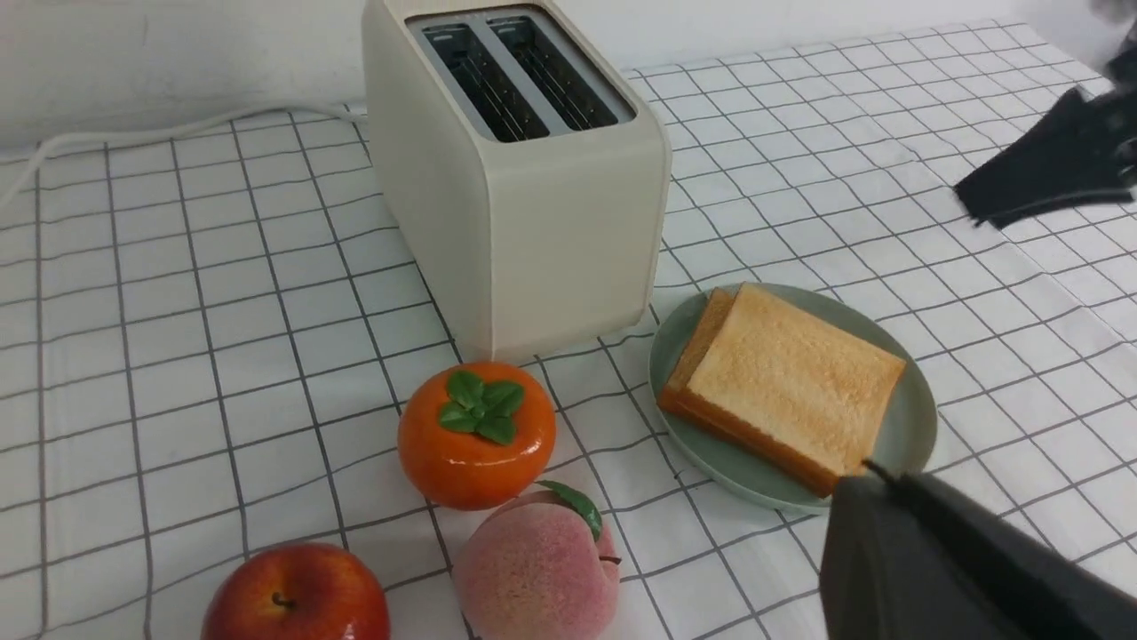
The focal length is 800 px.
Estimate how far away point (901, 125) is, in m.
0.79
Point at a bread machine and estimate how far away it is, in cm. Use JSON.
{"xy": [522, 149], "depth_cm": 40.2}
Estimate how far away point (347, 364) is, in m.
0.51
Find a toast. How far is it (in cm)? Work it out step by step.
Location: (787, 388)
Edges: (692, 339), (876, 436)
Apparent size = sqrt((876 - 692)**2 + (436 - 339)**2) = 208 px
Physical size ~ 12.0 cm
Depth = focal length * physical size / apparent size = 800 * 12.0 / 208 = 46.2 cm
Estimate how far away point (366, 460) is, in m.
0.46
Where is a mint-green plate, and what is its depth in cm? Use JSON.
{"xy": [735, 469], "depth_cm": 46.5}
